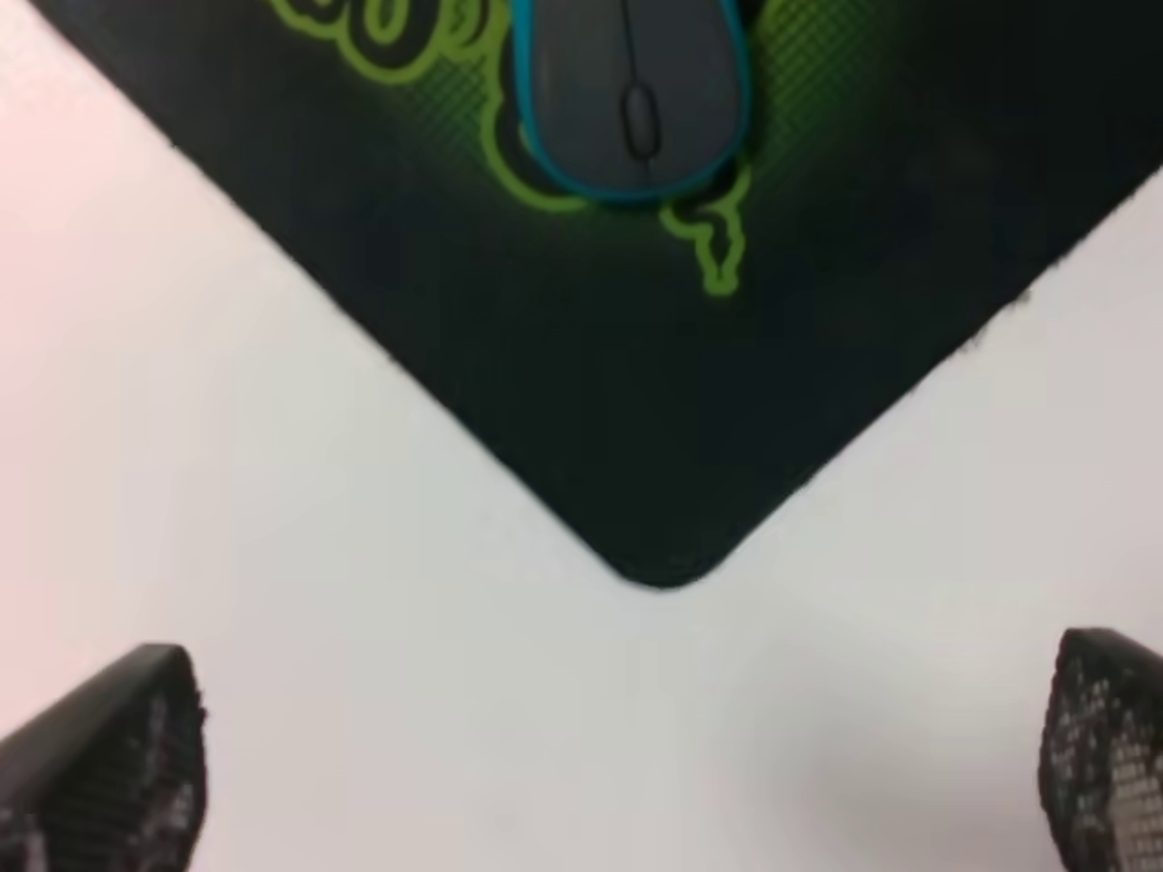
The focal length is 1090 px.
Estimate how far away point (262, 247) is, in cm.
29.5
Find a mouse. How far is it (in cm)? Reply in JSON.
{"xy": [631, 86], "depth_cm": 26.0}
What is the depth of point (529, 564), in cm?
30.8
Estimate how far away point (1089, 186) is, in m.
0.275
